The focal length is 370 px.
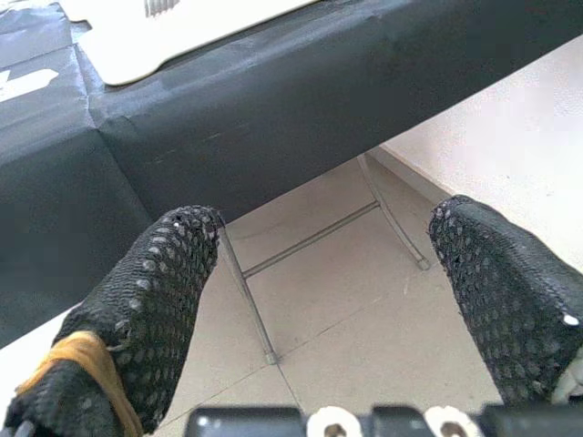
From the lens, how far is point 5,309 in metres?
0.26

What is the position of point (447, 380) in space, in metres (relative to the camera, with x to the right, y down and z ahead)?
(0.318, 0.334, 0.736)

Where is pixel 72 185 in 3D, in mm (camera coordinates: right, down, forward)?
(-149, -20, 250)

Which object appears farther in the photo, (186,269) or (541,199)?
(541,199)

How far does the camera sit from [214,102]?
278 millimetres

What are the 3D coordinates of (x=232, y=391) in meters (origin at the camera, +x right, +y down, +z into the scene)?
(-0.128, 0.391, 0.811)

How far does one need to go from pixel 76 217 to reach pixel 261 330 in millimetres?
701

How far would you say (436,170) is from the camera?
1.02 metres

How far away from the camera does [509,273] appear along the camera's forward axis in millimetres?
69

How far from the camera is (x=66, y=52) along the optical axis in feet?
1.31

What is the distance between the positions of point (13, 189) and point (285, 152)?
0.648 ft

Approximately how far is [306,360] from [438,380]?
0.28 metres

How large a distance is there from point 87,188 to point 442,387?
0.74 meters

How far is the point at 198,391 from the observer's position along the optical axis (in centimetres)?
82.7

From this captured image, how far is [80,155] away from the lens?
24.7 centimetres

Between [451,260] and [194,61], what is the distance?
27.9 centimetres

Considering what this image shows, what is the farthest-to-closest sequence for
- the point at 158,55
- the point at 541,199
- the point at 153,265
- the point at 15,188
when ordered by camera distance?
the point at 541,199 > the point at 158,55 > the point at 15,188 > the point at 153,265

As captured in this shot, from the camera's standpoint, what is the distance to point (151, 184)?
10.81 inches

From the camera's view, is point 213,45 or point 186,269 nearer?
point 186,269

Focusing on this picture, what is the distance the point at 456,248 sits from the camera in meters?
0.09

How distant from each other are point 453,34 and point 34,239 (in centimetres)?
39.7

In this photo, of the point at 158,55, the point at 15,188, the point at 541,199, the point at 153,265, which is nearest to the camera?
the point at 153,265
